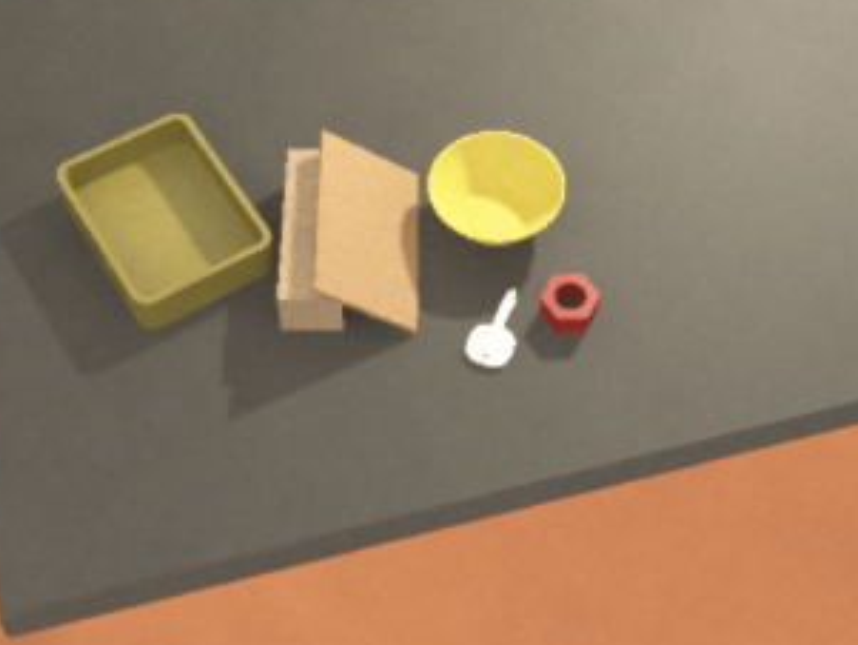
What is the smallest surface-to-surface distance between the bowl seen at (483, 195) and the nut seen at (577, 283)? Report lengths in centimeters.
2.8 cm
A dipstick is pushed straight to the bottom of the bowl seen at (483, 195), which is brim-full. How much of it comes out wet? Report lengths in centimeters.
3.1 cm
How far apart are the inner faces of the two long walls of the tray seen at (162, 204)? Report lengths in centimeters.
8.4 cm
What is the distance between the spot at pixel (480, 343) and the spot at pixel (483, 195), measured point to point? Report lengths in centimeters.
11.4 cm
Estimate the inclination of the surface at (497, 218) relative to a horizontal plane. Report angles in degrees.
0 deg
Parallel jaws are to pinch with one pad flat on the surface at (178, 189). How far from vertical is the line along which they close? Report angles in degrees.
0 deg
